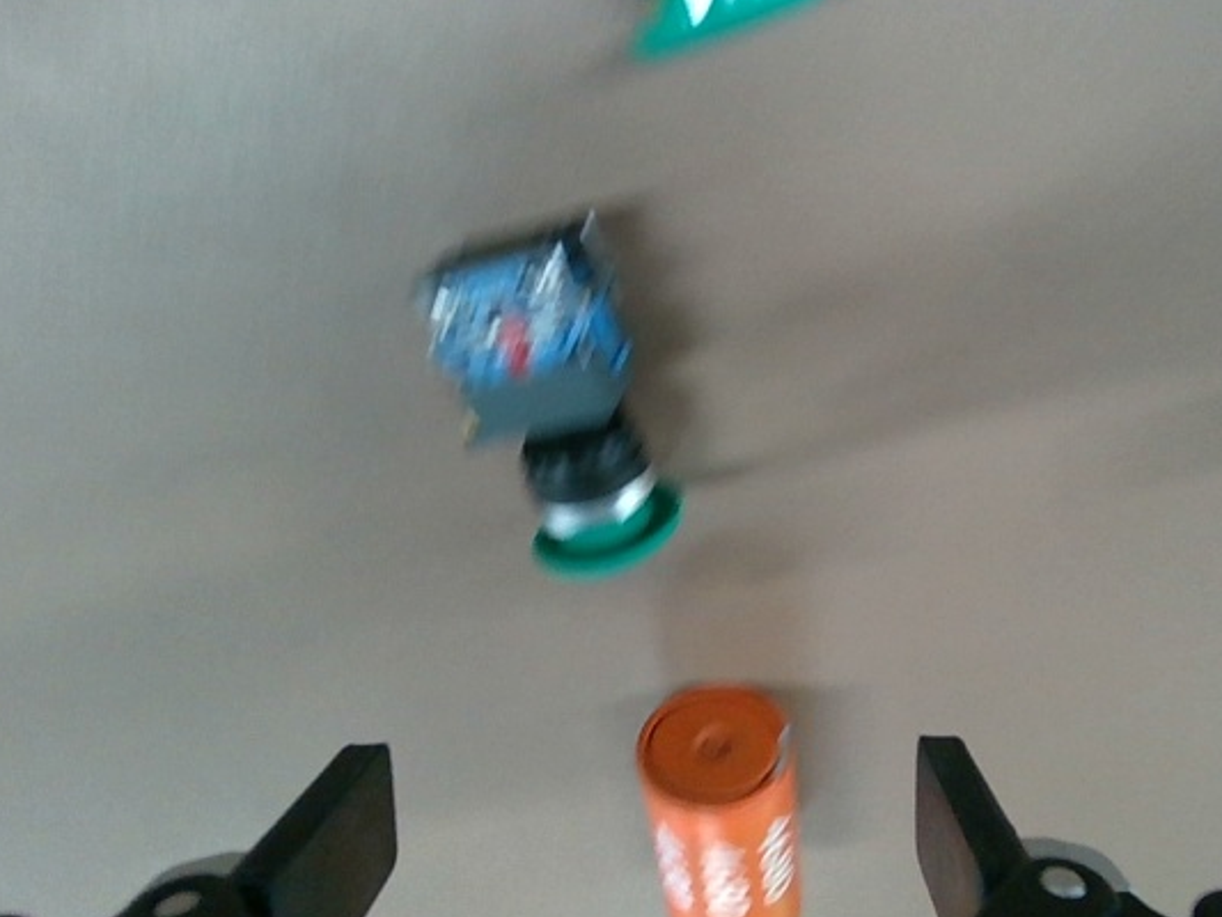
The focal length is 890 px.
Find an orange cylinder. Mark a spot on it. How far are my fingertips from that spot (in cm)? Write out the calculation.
Where the fingertips would meet: at (660, 761), depth ~ 16.4 cm
Orange cylinder: at (716, 757), depth ~ 25.3 cm
Forward = object depth - fingertip depth = 25.3 - 16.4 = 8.9 cm
Right of the fingertips ~ 1.1 cm
Down from the fingertips ~ 3.2 cm
Total distance = sqrt(forward**2 + right**2 + down**2) = sqrt(8.9**2 + 1.1**2 + 3.2**2) = 9.5 cm
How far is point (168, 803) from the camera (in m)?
0.322
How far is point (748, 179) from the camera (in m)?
0.192
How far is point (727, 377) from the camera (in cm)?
21.7
